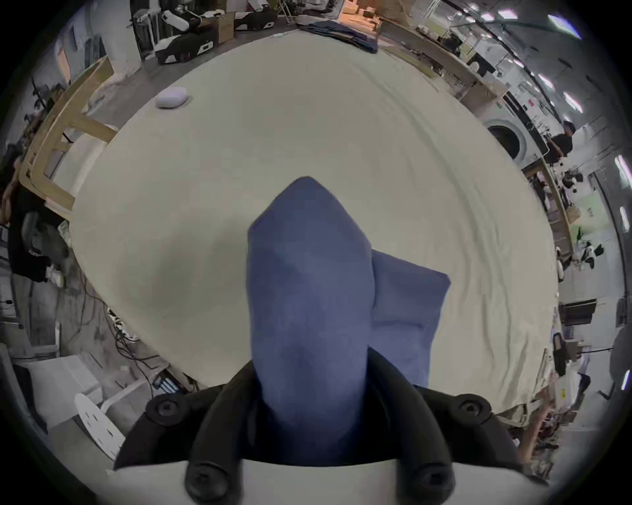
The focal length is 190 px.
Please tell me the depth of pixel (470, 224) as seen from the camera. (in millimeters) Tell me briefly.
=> Along the camera's viewing axis, pixel (470, 224) is 259 millimeters out.
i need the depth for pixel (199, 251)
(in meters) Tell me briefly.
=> From the lens, pixel (199, 251) is about 0.176 meters away.
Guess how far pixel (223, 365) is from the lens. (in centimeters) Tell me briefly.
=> Relative to the camera, pixel (223, 365) sits at a depth of 16.4 centimeters.
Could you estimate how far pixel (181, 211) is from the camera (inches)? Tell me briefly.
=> Seen from the camera, pixel (181, 211) lies at a depth of 6.9 inches.
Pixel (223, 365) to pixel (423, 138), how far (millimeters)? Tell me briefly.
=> A string stretched from pixel (223, 365) to pixel (423, 138) would measure 475 millimeters.
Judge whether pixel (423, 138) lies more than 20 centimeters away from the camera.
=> Yes.
